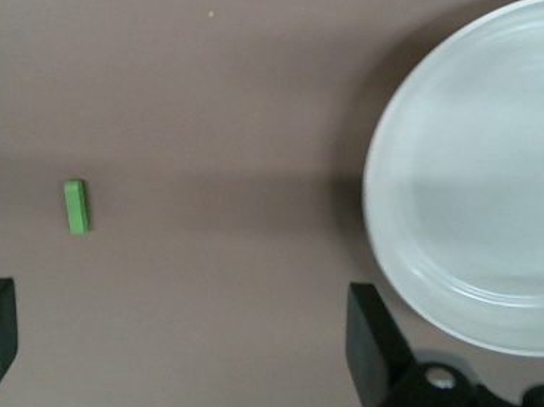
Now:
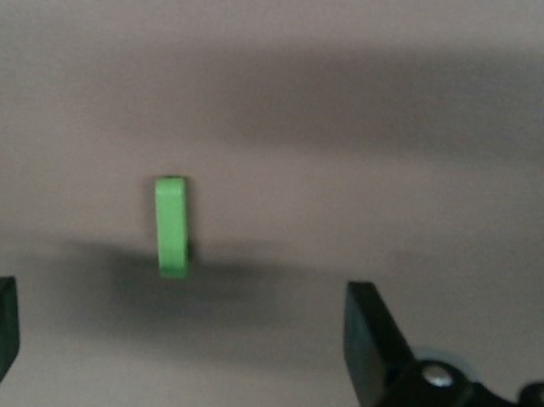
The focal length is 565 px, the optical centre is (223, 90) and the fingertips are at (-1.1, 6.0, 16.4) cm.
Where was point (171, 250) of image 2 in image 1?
[76, 221]
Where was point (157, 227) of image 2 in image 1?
[67, 208]
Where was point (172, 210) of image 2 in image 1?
[74, 198]
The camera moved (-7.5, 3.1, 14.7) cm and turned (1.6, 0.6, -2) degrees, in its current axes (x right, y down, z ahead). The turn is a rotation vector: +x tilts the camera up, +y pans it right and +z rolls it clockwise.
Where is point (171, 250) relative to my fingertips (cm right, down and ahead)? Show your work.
Match in image 1: (76, 221)
Lens distortion: small
With the camera's turn undone = (76, 221) rotated by (-1.6, -0.6, 2) degrees = (64, 233)
Disparity in x = 64 - 171 = -107 px
Pixels from centre = 64 - 223 = -159 px
Depth = (focal length * move right - pixels from centre * move ahead) / disparity = (565 * (-7.5) - (-159) * 14.7) / (-107) = (-4237.5 - (-2337.3)) / (-107) = -1900.2 / (-107) = 17.8 cm
Right of the camera = (x - centre x) * depth / focal length = (171 - 223) * 17.8 / 565 = -1.6 cm
Down from the camera = (y - centre y) * depth / focal length = (250 - 90) * 17.8 / 565 = 5.0 cm
From the fingertips = (right, down, depth) - fingertips = (-1.6, 5.0, 17.8) - (-1.1, 6.0, 16.4) = (-0.5, -1.0, 1.4) cm
Between the fingers? no
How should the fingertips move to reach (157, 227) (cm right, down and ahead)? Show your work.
Match in image 1: (67, 208)
Lens distortion: small
With the camera's turn undone = (67, 208) rotated by (-1.6, -0.6, 2) degrees = (55, 219)
Disparity in x = 55 - 157 = -102 px
Pixels from centre = 55 - 223 = -168 px
Depth = (focal length * move right - pixels from centre * move ahead) / disparity = (565 * (-7.5) - (-168) * 14.7) / (-102) = (-4237.5 - (-2469.6)) / (-102) = -1767.9 / (-102) = 17.3 cm
Right of the camera = (x - centre x) * depth / focal length = (157 - 223) * 17.3 / 565 = -2.0 cm
Down from the camera = (y - centre y) * depth / focal length = (227 - 90) * 17.3 / 565 = 4.2 cm
From the fingertips = (right, down, depth) - fingertips = (-2.0, 4.2, 17.3) - (-1.1, 6.0, 16.4) = (-0.9, -1.8, 0.9) cm
Between the fingers? maybe
